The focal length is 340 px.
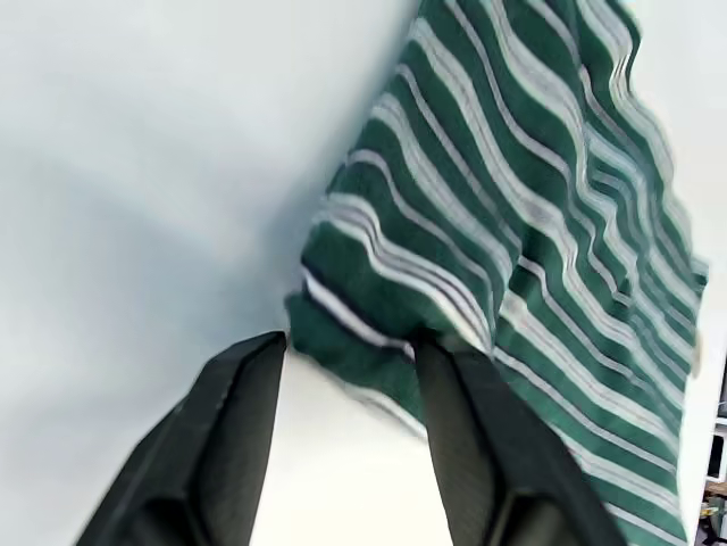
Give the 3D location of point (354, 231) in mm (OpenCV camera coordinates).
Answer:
(-2, -19, 99)

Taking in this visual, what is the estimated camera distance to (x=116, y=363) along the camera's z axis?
92 mm

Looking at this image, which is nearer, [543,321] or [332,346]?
[332,346]

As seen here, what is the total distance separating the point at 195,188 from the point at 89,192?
24mm

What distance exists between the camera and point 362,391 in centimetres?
10.1

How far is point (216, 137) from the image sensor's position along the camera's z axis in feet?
0.315

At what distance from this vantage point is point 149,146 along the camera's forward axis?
9.0 centimetres

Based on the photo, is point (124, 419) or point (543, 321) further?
point (543, 321)

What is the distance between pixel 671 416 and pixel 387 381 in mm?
242

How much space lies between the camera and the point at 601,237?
0.601 feet

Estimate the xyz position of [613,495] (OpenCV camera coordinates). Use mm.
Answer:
(147, 115, 199)

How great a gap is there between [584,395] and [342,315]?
0.159m

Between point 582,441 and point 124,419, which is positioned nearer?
point 124,419

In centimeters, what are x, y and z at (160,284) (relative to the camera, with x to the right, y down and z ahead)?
(-5.4, -0.3, 9.3)

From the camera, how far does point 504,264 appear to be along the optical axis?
14.0 cm

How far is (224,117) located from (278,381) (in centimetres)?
7.4

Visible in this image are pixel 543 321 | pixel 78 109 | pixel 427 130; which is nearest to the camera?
pixel 78 109

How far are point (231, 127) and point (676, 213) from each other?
28.5cm

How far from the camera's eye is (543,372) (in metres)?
0.164

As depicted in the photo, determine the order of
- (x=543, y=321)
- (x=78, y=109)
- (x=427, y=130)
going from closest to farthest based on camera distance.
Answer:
1. (x=78, y=109)
2. (x=427, y=130)
3. (x=543, y=321)

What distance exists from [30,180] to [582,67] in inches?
8.57

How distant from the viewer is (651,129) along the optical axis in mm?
191

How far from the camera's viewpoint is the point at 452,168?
0.407ft
